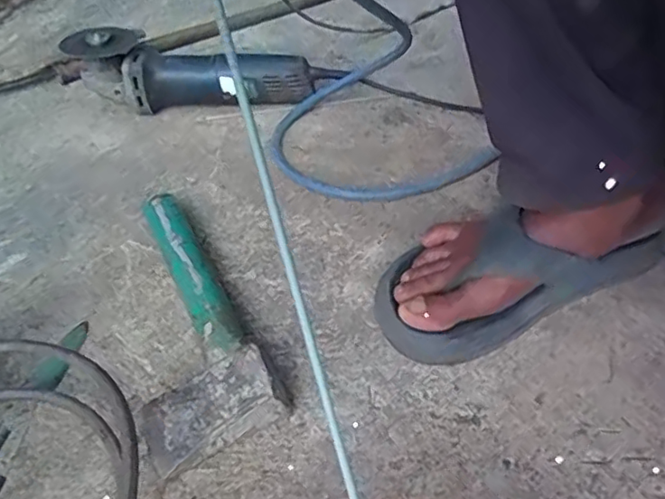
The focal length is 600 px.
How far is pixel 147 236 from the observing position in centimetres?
57.0

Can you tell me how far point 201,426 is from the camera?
38.8cm

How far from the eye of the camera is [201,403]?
39.7 centimetres

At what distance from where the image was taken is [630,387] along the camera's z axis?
1.362 feet

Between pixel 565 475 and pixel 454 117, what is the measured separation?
1.430ft

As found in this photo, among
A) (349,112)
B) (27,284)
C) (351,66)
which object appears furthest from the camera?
(351,66)

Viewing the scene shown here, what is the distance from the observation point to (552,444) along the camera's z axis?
387 mm

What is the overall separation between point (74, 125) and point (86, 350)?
0.38 metres

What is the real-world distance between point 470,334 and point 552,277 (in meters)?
0.07

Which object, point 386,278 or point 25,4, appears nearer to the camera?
point 386,278

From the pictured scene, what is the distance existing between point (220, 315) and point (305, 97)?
0.36 meters

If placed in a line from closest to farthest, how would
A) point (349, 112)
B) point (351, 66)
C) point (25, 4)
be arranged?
point (349, 112)
point (351, 66)
point (25, 4)

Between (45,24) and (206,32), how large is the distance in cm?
31.2

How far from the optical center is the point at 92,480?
0.39 m

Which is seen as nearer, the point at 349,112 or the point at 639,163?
the point at 639,163

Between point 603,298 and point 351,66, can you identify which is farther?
point 351,66

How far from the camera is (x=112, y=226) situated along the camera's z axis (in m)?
0.58

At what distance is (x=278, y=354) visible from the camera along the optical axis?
1.496 feet

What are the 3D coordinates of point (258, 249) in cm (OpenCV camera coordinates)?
(-6.7, 0.0, 54.3)

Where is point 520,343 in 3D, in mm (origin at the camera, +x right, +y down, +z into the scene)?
(140, 70, 448)

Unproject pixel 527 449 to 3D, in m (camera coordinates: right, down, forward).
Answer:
(0.125, 0.128, 0.385)

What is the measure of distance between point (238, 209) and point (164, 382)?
0.678 feet

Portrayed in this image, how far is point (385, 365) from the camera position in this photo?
17.40 inches
